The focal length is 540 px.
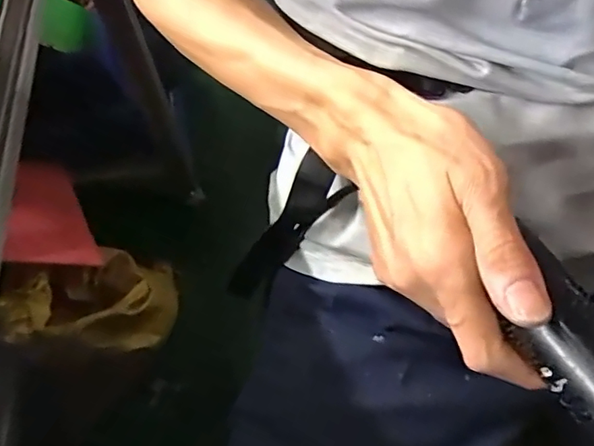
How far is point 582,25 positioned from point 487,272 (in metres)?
0.15

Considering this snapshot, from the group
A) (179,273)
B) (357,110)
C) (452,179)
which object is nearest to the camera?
(452,179)

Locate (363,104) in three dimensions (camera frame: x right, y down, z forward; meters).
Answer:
(0.033, -0.059, 0.260)

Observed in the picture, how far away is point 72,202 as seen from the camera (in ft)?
3.01

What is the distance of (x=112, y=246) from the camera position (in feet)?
3.30

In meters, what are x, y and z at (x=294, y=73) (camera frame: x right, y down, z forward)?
(-0.001, -0.082, 0.289)

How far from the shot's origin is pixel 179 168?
43.77 inches

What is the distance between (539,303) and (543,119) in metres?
0.14

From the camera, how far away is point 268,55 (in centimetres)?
30.6

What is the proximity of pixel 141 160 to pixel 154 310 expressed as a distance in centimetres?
25.3

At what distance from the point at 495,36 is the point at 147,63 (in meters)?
0.69

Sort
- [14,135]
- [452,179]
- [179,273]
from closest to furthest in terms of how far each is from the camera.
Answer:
[452,179]
[14,135]
[179,273]

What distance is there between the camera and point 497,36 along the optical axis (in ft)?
0.93

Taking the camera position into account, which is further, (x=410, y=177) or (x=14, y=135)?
(x=14, y=135)

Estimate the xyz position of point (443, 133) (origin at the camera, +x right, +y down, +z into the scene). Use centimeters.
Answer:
(6.6, -4.0, 23.6)

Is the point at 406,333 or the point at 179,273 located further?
the point at 179,273

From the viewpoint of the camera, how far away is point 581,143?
30.4 cm

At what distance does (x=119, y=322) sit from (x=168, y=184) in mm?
324

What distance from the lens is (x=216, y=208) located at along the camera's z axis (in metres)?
1.18

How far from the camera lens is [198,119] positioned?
3.690 feet

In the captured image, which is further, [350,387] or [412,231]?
[350,387]

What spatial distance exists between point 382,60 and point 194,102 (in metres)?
0.85

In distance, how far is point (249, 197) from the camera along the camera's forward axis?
1225 millimetres
